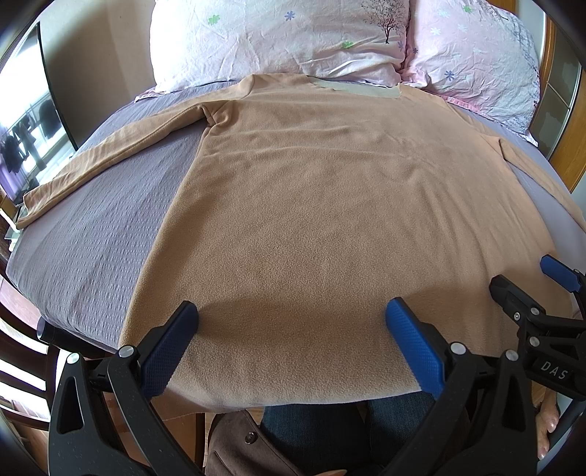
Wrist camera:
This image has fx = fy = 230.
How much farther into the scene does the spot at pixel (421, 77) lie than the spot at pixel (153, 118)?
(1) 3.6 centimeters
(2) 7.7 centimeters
(2)
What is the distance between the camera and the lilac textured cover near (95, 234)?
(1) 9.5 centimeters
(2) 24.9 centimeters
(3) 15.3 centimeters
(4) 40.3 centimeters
(3)
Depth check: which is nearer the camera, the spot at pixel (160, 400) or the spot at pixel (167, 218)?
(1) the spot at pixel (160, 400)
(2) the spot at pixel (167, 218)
(1)
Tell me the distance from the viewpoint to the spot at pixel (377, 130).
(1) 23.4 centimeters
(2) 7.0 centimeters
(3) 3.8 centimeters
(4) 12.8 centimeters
(1)
